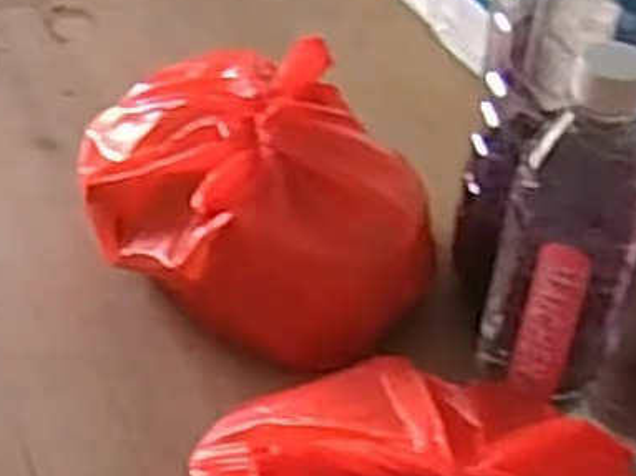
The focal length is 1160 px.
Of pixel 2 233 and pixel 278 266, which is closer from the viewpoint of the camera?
pixel 278 266

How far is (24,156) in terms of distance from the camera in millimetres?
781

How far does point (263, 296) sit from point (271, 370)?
51 millimetres

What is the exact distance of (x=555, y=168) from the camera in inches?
20.93

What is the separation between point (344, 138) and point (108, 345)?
7.01 inches

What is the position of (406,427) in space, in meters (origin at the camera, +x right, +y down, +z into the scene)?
(0.039, 0.084, 0.521)

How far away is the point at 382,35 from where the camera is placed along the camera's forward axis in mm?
939

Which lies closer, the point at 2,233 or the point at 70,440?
the point at 70,440

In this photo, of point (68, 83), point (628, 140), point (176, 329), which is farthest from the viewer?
point (68, 83)

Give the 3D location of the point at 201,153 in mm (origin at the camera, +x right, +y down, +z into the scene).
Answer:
(-64, -47, 636)

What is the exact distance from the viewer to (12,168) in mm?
770

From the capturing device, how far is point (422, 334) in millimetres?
702

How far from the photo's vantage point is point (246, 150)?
24.68 inches

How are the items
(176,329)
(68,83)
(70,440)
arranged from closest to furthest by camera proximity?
(70,440) → (176,329) → (68,83)

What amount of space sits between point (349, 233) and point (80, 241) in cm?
19.2

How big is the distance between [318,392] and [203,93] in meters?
0.195

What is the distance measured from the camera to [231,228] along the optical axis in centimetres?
61.2

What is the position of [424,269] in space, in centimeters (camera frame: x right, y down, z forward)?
(5.9, 1.7, 64.6)

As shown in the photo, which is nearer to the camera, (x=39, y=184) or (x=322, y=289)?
(x=322, y=289)

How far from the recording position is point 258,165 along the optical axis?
61.7 cm

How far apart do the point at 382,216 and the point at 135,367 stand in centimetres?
16.2

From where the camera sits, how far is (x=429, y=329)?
2.294 ft
